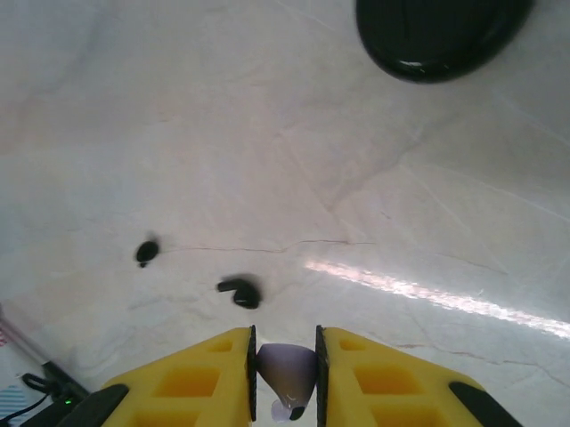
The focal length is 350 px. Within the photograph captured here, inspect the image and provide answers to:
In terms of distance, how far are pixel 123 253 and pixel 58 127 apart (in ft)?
0.381

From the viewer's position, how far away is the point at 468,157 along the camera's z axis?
0.120m

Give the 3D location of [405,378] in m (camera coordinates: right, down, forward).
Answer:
(0.024, 0.031, 0.067)

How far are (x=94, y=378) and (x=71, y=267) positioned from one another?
0.160 m

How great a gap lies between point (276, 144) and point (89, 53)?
0.157 metres

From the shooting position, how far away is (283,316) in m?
0.196

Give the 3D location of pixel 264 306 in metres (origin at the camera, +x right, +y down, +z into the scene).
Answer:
(-0.010, 0.053, 0.203)

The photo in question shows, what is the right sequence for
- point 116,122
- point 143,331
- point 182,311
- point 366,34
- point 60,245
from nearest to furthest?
point 366,34
point 116,122
point 182,311
point 143,331
point 60,245

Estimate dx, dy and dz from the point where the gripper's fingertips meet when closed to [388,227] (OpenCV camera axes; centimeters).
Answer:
(4.3, -3.0, 5.2)

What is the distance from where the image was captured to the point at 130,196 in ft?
0.822

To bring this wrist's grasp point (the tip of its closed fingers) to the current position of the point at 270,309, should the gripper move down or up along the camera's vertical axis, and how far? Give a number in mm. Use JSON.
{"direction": "down", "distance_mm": 19}

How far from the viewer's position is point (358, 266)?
15.8 centimetres

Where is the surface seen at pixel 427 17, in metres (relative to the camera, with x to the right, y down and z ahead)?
(0.042, -0.056, 0.099)

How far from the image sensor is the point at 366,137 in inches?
5.44

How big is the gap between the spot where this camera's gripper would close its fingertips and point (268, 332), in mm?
120

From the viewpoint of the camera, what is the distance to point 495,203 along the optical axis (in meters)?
0.119

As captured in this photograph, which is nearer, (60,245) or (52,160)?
(52,160)

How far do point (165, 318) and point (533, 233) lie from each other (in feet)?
0.813

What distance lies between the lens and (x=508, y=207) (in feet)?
0.384

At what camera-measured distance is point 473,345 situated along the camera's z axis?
5.45 inches

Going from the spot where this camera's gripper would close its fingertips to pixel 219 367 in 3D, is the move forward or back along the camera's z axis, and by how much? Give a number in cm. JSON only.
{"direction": "back", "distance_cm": 2.4}

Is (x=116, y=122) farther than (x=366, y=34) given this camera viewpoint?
Yes

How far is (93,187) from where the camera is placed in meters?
0.279

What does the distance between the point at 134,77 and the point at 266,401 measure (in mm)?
223

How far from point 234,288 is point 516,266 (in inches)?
5.56

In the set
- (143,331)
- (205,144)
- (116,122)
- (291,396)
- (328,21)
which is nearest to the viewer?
(291,396)
